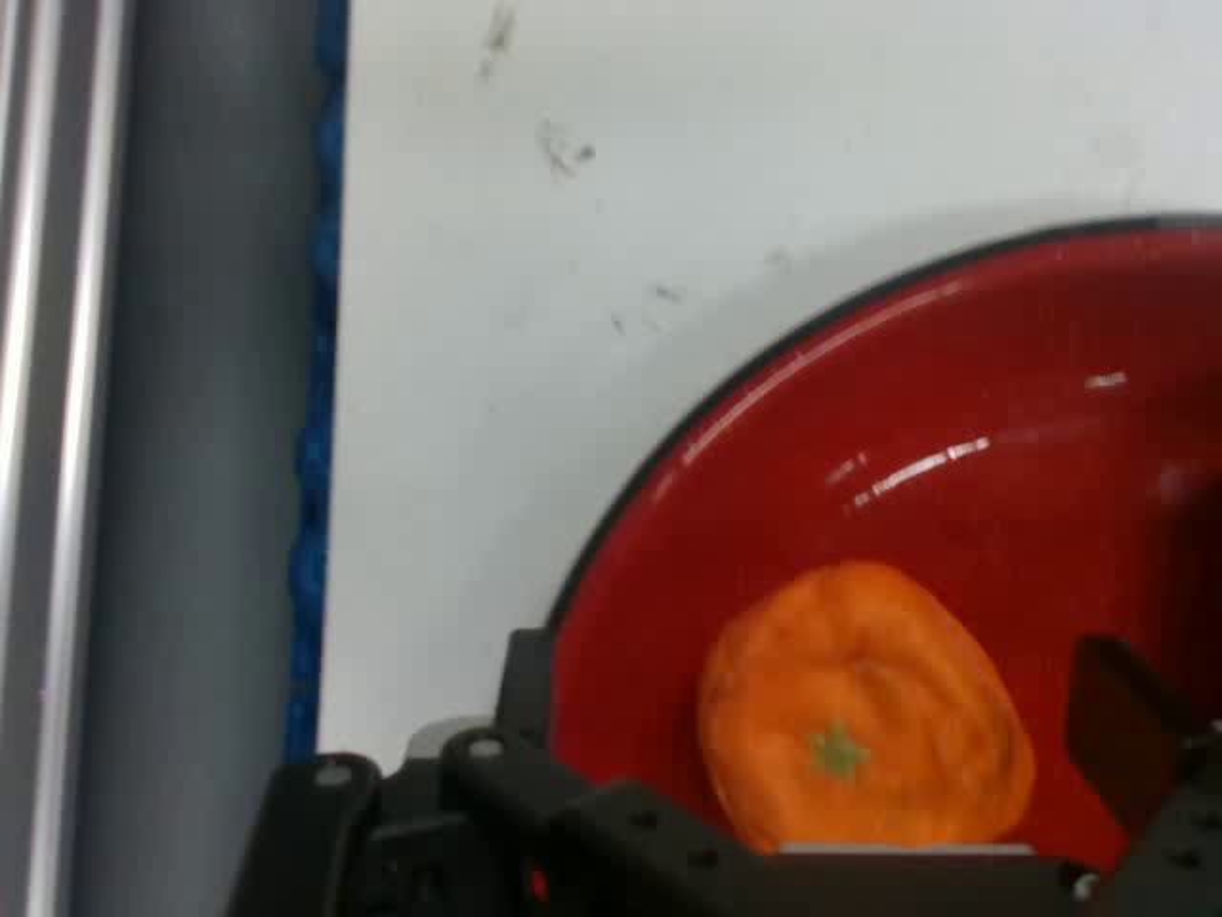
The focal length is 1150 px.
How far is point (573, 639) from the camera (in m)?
0.221
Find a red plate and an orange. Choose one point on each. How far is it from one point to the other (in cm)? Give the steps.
Red plate: pixel (995, 428), depth ~ 23.8 cm
Orange: pixel (860, 721), depth ~ 19.1 cm
Offset across the image ~ 6.2 cm
Depth offset = 23.8 - 19.1 = 4.7 cm
Distance = sqrt(offset across the image**2 + depth offset**2) = sqrt(6.2**2 + 4.7**2) = 7.8 cm
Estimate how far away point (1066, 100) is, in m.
0.254
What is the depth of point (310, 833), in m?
0.112
